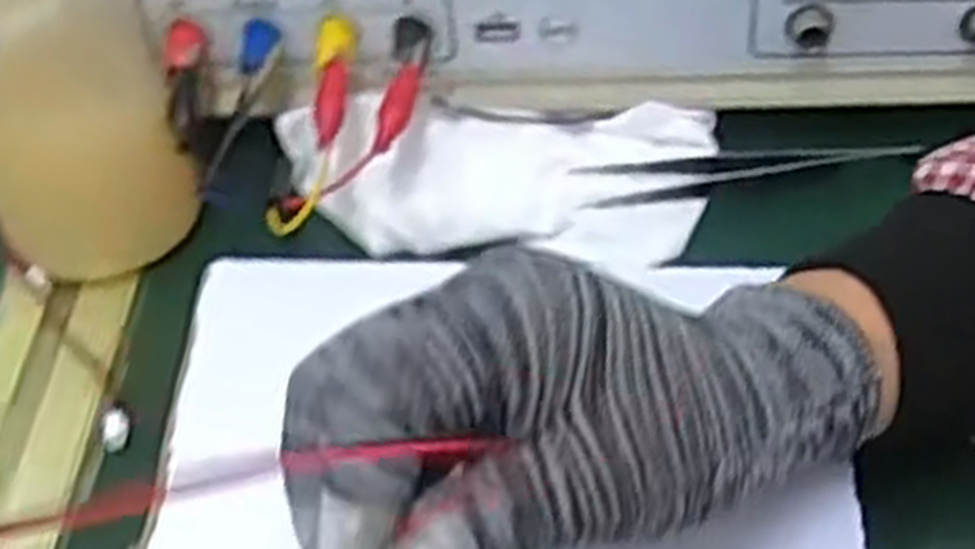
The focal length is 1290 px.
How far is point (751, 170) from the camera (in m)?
0.442
